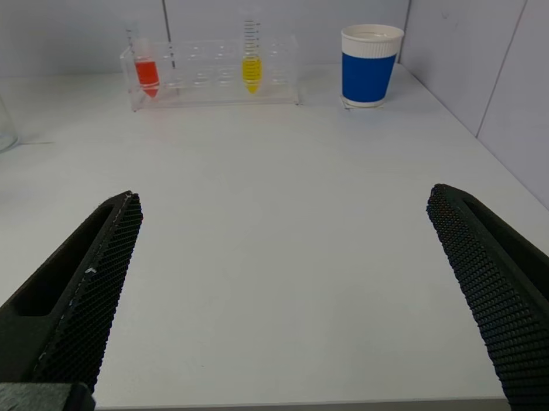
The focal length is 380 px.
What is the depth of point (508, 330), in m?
0.084
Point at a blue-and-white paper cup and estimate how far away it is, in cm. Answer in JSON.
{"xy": [371, 41], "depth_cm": 45.4}
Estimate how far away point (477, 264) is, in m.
0.096
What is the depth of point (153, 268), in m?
0.296
